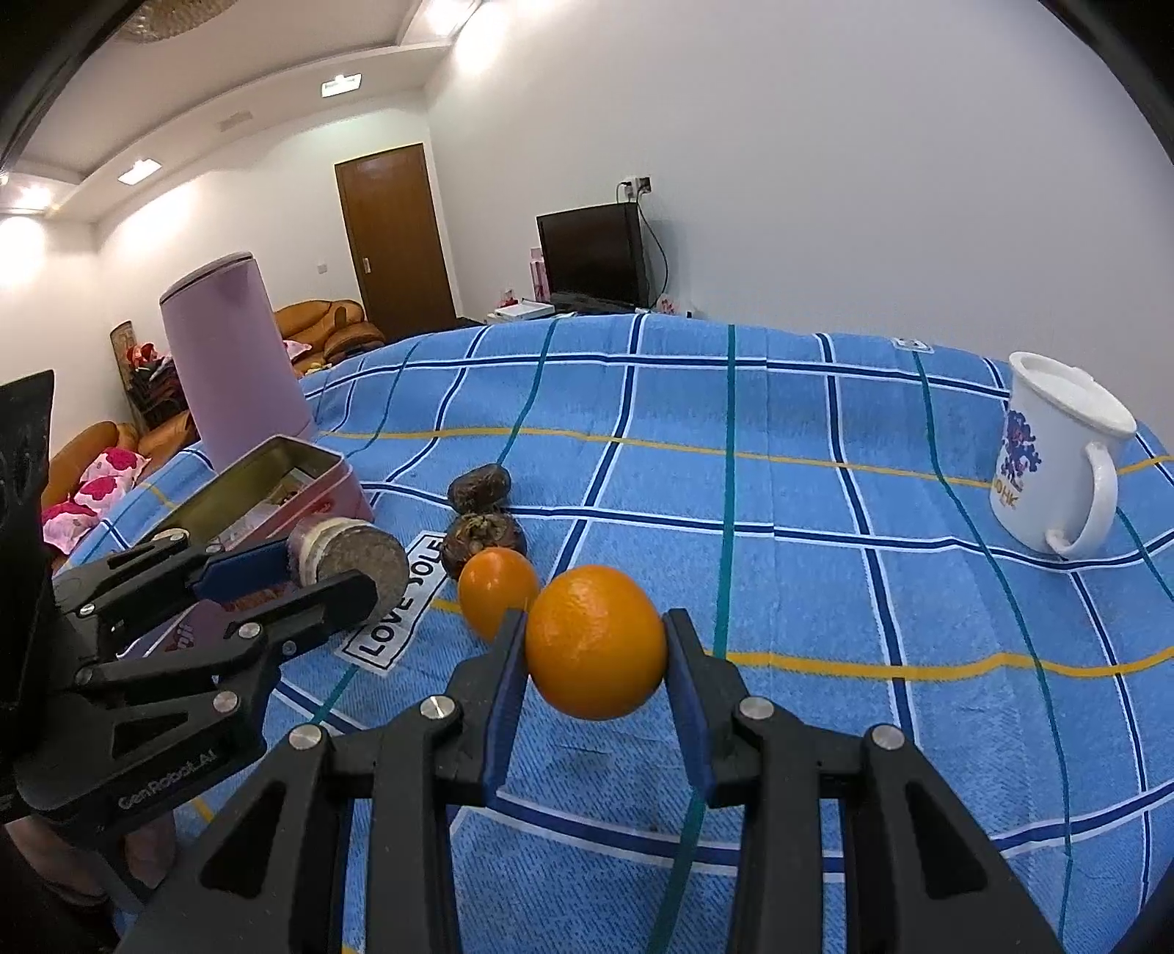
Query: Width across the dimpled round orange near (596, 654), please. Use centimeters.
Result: 3.4 centimeters
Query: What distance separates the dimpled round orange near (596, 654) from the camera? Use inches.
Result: 3.8 inches
